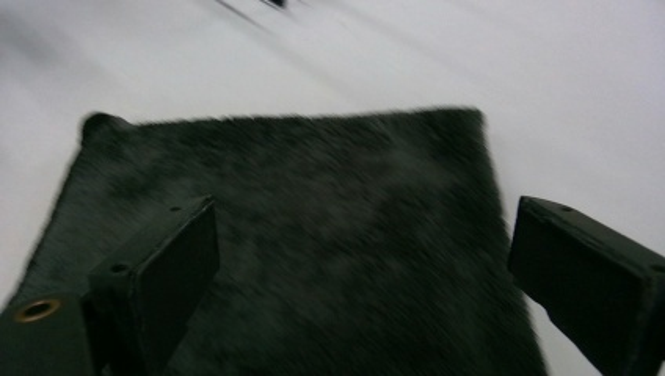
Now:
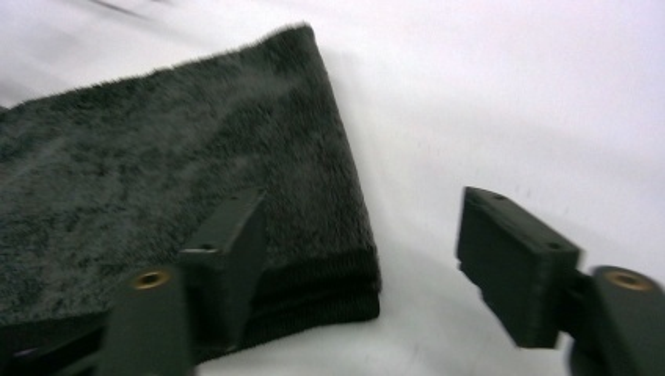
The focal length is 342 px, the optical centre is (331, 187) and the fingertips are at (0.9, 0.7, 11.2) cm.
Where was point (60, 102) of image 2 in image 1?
[188, 134]
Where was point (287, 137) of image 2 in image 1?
[451, 248]
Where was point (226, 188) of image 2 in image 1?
[384, 301]
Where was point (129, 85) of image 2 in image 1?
[264, 129]
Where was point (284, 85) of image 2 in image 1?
[444, 176]
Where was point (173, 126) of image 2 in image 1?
[318, 198]
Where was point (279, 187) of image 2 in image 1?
[444, 313]
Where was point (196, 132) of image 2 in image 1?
[346, 215]
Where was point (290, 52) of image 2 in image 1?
[457, 138]
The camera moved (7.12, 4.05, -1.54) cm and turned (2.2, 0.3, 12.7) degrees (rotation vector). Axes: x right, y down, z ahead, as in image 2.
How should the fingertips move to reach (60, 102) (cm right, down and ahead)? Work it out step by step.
Same point in image 1: (188, 134)
Lens distortion: small
Corrected for the turn = (188, 134) rotated by (-2.2, -0.3, -12.7) degrees = (180, 180)
Parallax in x = 180 - 60 = 120 px
Pixels from centre = 180 - 331 = -151 px
Depth = (focal length * move right - pixels from centre * move ahead) / parallax = (342 * 7.12 - (-151) * (-1.54)) / 120 = (2435.04 - 232.54) / 120 = 2202.5 / 120 = 18.4 cm
Right of the camera: about -14.8 cm
Down from the camera: about -4.6 cm
From the fingertips = (right, down, depth) - fingertips = (-14.8, -4.6, 18.4) - (0.9, 0.7, 11.2) = (-15.7, -5.3, 7.2) cm
Would the fingertips close on that exact spot? no
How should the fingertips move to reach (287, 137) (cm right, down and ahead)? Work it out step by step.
Same point in image 1: (451, 248)
Lens distortion: small
Corrected for the turn = (451, 248) rotated by (-2.2, -0.3, -12.7) degrees = (462, 234)
Parallax in x = 462 - 287 = 175 px
Pixels from centre = 462 - 331 = 131 px
Depth = (focal length * move right - pixels from centre * move ahead) / parallax = (342 * 7.12 - 131 * (-1.54)) / 175 = (2435.04 - (-201.74)) / 175 = 2636.78 / 175 = 15.1 cm
Right of the camera = (x - centre x) * depth / focal length = (287 - 331) * 15.1 / 342 = -1.9 cm
Down from the camera = (y - centre y) * depth / focal length = (137 - 187) * 15.1 / 342 = -2.2 cm
From the fingertips = (right, down, depth) - fingertips = (-1.9, -2.2, 15.1) - (0.9, 0.7, 11.2) = (-2.8, -2.9, 3.9) cm
Would the fingertips close on that exact spot? no
